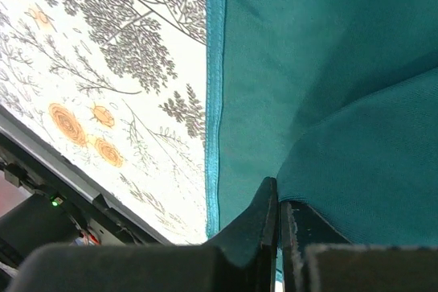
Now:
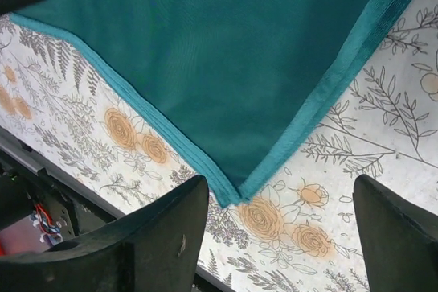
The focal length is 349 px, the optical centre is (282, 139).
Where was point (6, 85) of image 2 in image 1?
[82, 117]
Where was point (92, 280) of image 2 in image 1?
on the gripper
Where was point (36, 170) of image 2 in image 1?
[90, 197]
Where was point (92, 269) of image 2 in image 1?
on the gripper
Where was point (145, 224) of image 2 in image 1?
on the gripper
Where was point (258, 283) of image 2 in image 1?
out of view
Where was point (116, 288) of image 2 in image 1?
on the gripper
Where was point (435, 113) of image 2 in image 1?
out of view
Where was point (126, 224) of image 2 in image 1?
on the gripper
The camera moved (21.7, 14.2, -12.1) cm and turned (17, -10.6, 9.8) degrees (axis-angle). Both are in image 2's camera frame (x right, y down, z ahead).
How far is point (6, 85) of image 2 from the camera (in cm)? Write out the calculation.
Same point in image 1: (82, 117)
Lens distortion: too large to triangulate
Estimated depth ≈ 38.3 cm
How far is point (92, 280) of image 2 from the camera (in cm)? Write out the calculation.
Same point in image 1: it moves with the camera, so can't triangulate
Estimated depth ≈ 6.0 cm
